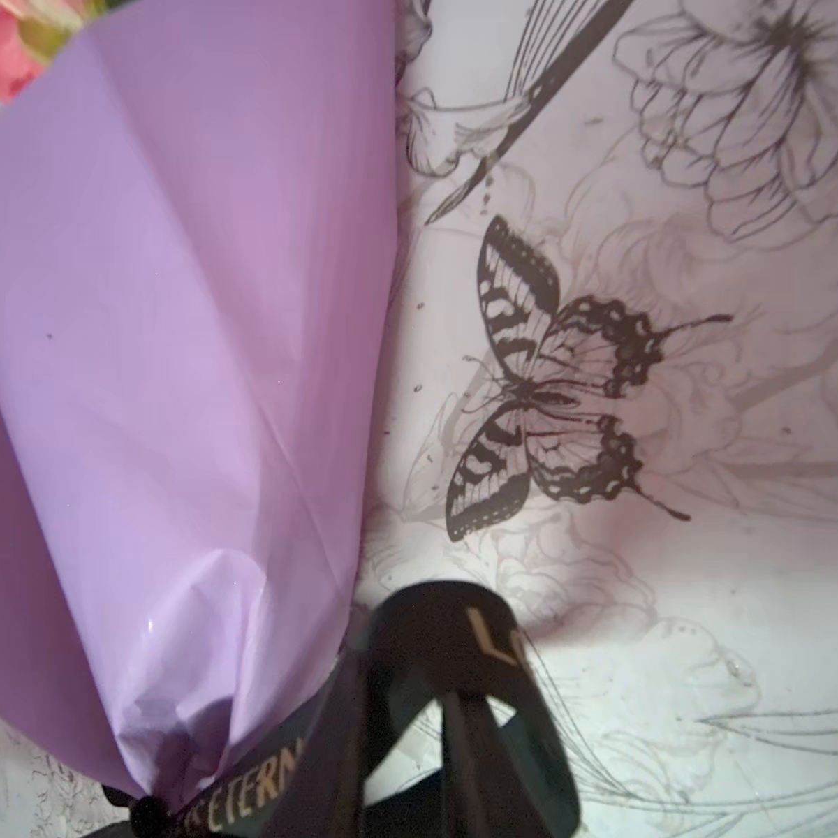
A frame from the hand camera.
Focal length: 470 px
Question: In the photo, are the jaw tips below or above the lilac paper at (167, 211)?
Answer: below

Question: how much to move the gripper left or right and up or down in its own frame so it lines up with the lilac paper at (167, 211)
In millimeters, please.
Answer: 57 millimeters left; 75 millimeters up

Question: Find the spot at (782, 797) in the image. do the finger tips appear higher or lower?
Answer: higher

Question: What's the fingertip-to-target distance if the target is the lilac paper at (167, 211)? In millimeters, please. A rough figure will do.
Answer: 115 millimeters

